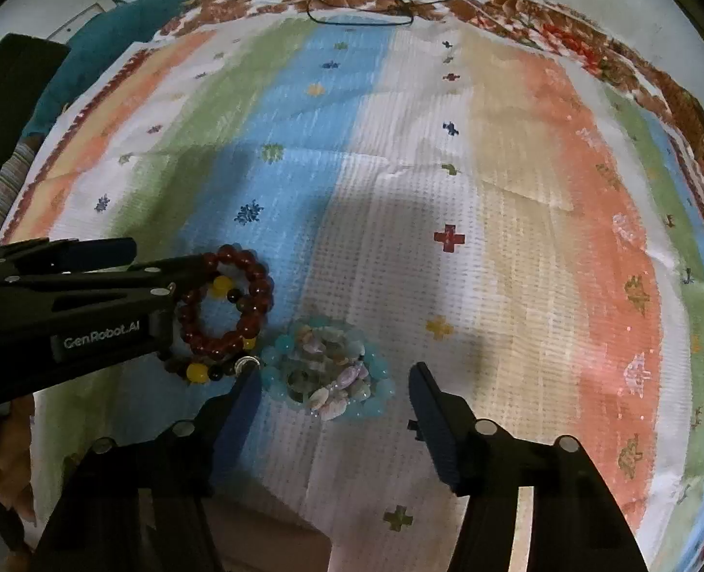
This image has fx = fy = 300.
Prompt: Compared with the surface at (x=515, y=418), is the surface at (x=443, y=437) farther from the camera? Yes or no?
Response: no

Prompt: Let me know the depth of the surface at (x=126, y=126). Report lengths in centimetres. No need to be exact. Leave out the unit.
Response: 28

Prompt: What's the range from the camera to the surface at (x=550, y=177) in centimetres? No need to be exact. Leave out the unit.
Response: 21

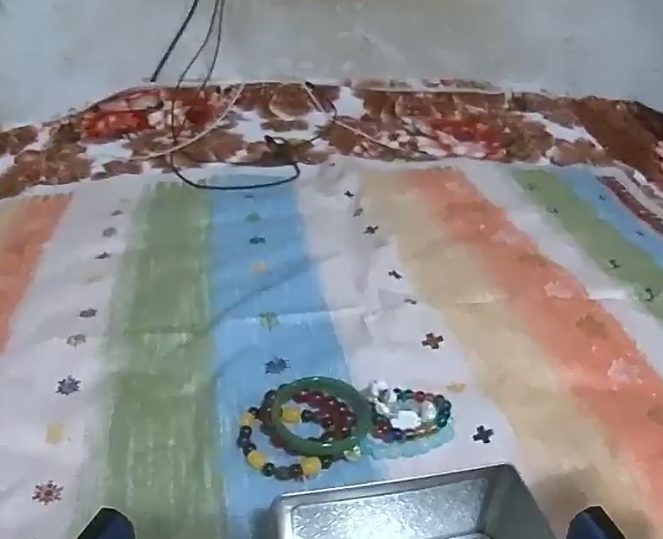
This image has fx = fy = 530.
Prompt: Compared with the surface at (x=54, y=46), is the surface at (x=145, y=410) farther from the camera? Yes or no?
Response: no

Prompt: Let me know the depth of the surface at (x=60, y=78). Report lengths in centimetres. No need to be exact. Leave out the unit.
Response: 97

Prompt: What's the range from the camera to the surface at (x=485, y=75) in centimetres? No need to be exact. Leave out the unit.
Response: 116

